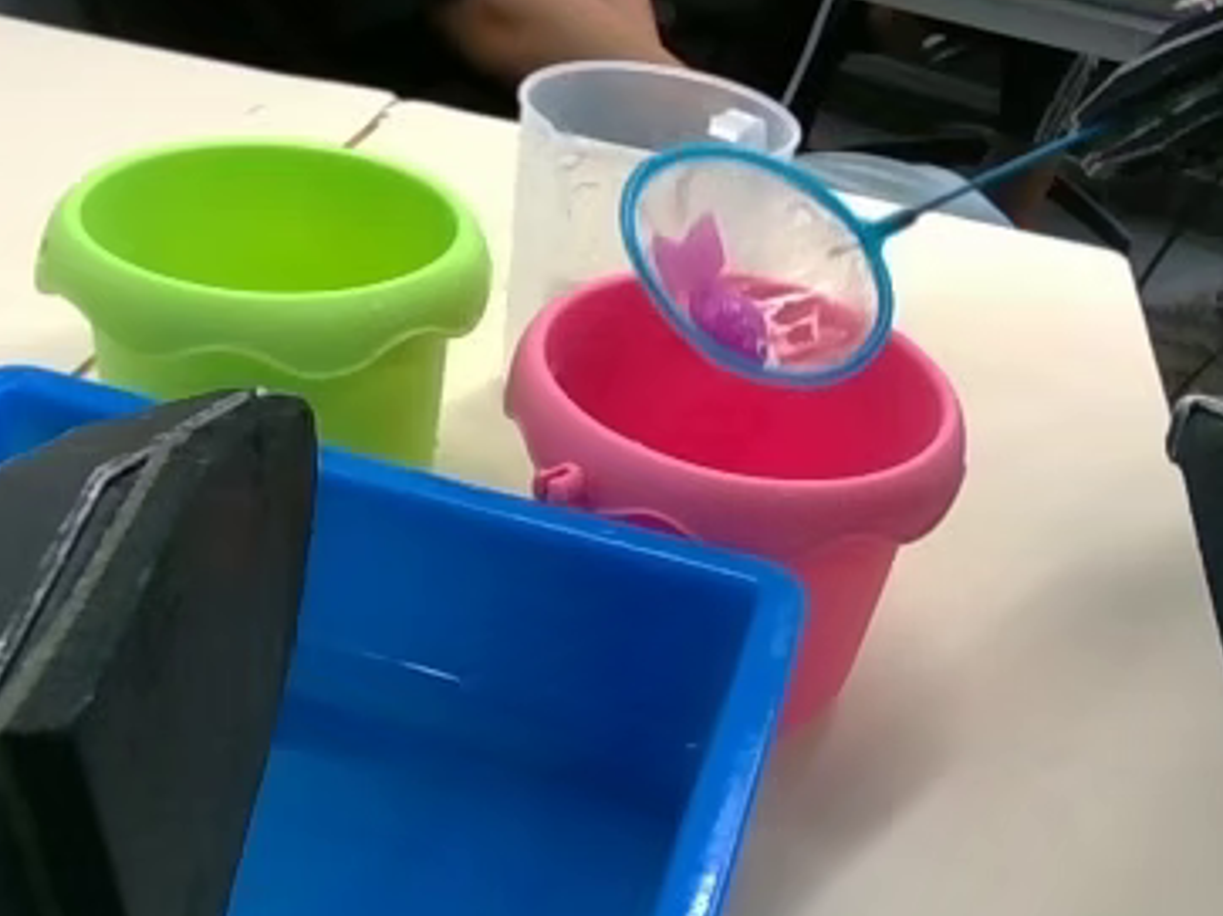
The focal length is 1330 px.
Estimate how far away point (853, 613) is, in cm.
33.9
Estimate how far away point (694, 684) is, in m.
0.30
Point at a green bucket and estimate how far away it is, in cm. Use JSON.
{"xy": [282, 261], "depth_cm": 40.8}
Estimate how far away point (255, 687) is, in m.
0.08
